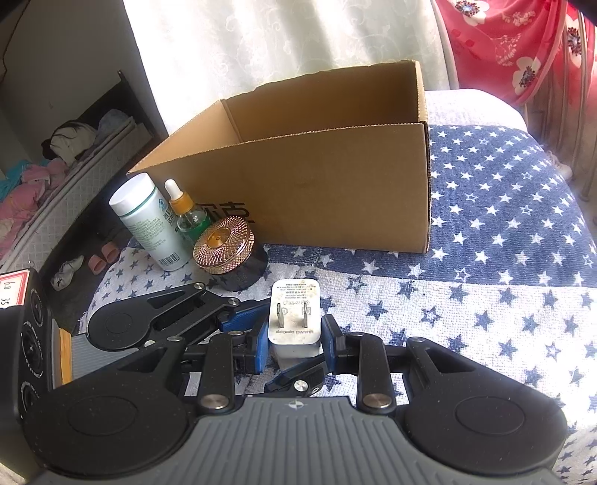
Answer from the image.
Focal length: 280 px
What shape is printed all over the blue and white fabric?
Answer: star
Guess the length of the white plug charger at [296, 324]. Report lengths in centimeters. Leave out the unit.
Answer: 3.7
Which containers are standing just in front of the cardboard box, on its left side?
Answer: white bottle, dropper bottle, lidded jar
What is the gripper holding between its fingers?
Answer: a white plug charger
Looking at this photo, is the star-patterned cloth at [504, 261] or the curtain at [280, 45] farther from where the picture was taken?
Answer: curtain
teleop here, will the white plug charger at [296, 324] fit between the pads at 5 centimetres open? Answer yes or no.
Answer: yes
